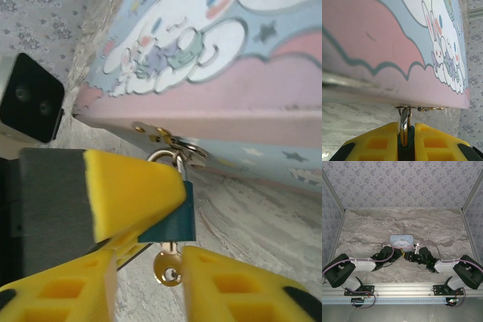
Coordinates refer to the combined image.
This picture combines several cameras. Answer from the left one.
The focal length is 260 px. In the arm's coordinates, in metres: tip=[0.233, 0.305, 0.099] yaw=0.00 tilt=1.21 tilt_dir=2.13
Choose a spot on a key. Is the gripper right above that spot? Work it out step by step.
Key: pixel (166, 268)
Going straight down, the gripper lands at: (179, 262)
Gap right in the picture ≈ -0.007 m
Gap up in the picture ≈ -0.002 m
Picture right, in the arm's axes = (cos(yaw), sin(yaw)) = (cos(0.00), sin(0.00)) = (1.000, 0.000)
Picture up, in the arm's axes = (-sin(yaw), cos(yaw)) = (0.000, 1.000)
Move = gap right × picture right + gap up × picture up = -0.007 × (1.000, 0.000) + (-0.002) × (0.000, 1.000) = (-0.007, -0.002) m
Goal = tip + move = (0.233, 0.305) + (-0.007, -0.002) = (0.226, 0.303) m
Length of the move = √((-0.007)² + (-0.002)²) = 0.007 m
Lined up (within 0.02 m)? 0.007 < 0.02, so yes
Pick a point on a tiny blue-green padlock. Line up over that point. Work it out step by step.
Tiny blue-green padlock: pixel (172, 218)
Going straight down, the gripper lands at: (179, 262)
Gap right in the picture ≈ 0.003 m
Gap up in the picture ≈ 0.016 m
Picture right, in the arm's axes = (cos(yaw), sin(yaw)) = (cos(0.00), sin(0.00)) = (1.000, 0.000)
Picture up, in the arm's axes = (-sin(yaw), cos(yaw)) = (0.000, 1.000)
Move = gap right × picture right + gap up × picture up = 0.003 × (1.000, 0.000) + 0.016 × (0.000, 1.000) = (0.003, 0.016) m
Goal = tip + move = (0.233, 0.305) + (0.003, 0.016) = (0.236, 0.321) m
Length of the move = √(0.003² + 0.016²) = 0.016 m
Lined up to begin with (within 0.02 m)? 0.016 < 0.02, so yes
